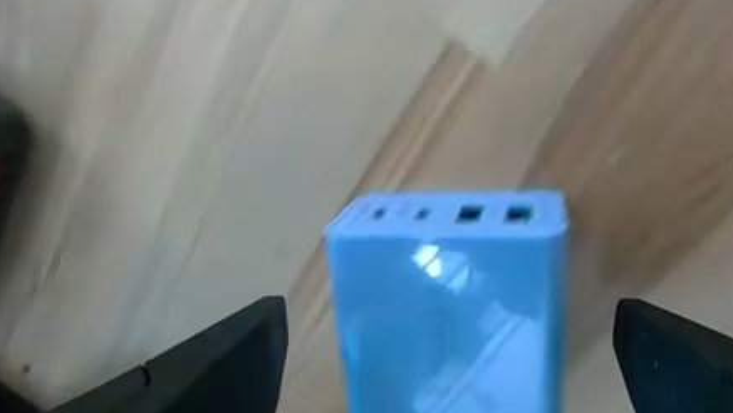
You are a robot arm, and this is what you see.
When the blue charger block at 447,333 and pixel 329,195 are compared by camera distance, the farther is pixel 329,195.
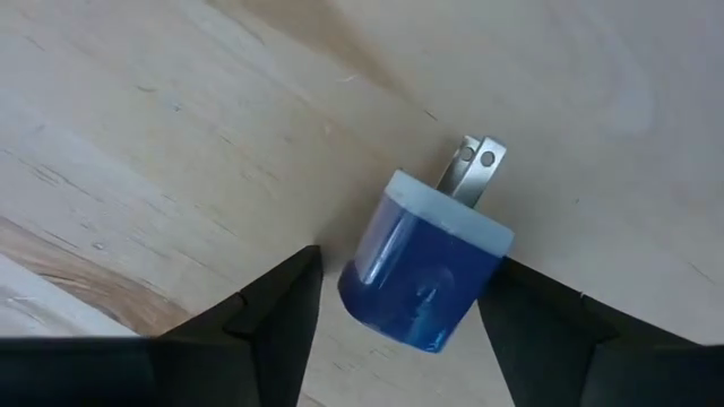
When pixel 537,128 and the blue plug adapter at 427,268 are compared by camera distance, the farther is pixel 537,128.
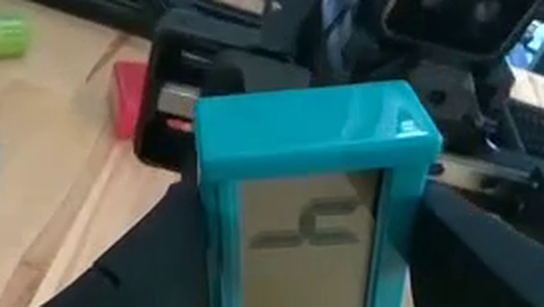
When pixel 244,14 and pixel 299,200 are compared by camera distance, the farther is pixel 244,14.
